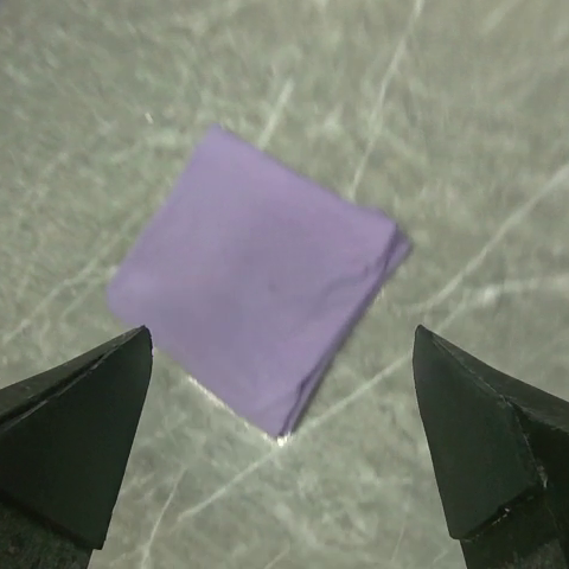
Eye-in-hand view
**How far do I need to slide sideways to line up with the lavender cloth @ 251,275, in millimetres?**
39 millimeters to the left

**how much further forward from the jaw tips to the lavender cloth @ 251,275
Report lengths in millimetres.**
about 209 millimeters

